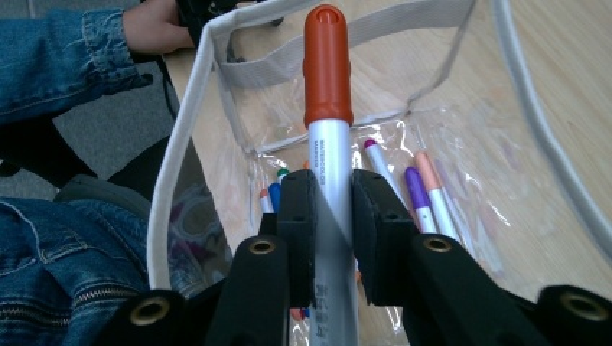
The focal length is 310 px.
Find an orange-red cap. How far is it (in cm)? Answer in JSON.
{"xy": [325, 68], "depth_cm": 12.5}
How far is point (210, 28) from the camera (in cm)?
15.5
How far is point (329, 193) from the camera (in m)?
0.106
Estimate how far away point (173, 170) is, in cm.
14.4
